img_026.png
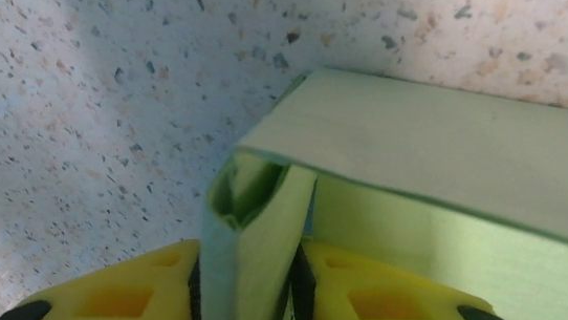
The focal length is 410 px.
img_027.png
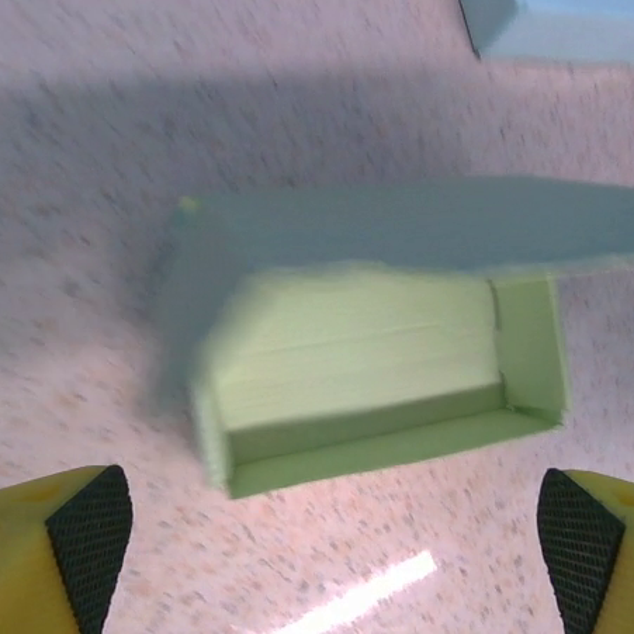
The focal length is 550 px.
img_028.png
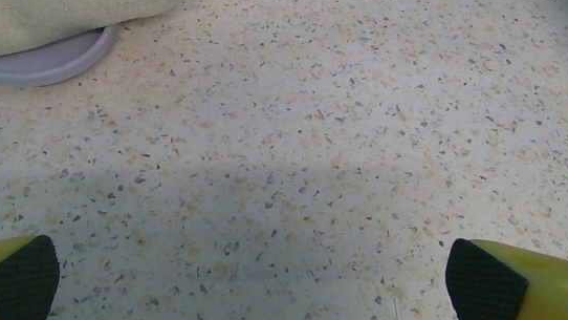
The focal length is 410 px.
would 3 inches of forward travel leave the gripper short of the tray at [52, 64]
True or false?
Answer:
true
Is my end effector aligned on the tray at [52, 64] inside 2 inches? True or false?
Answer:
false
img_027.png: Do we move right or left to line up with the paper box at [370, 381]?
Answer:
right
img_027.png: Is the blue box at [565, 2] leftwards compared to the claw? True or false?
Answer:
false
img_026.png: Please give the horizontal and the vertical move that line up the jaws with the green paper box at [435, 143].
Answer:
0.9 inches to the right; 1.8 inches up
